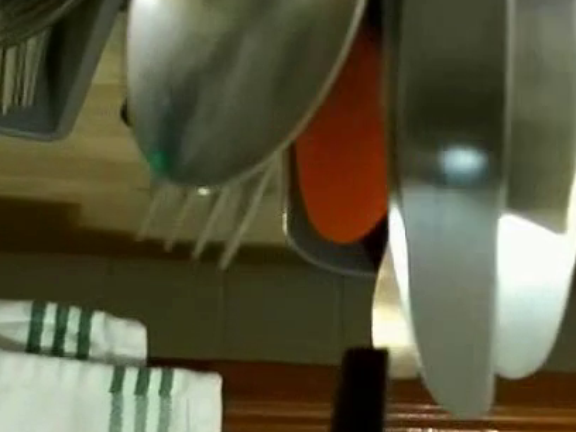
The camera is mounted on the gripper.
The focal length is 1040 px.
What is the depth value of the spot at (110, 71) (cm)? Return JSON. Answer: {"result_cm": 50}
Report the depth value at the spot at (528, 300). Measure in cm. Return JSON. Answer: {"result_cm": 21}
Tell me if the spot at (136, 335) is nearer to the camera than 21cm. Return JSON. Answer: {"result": false}
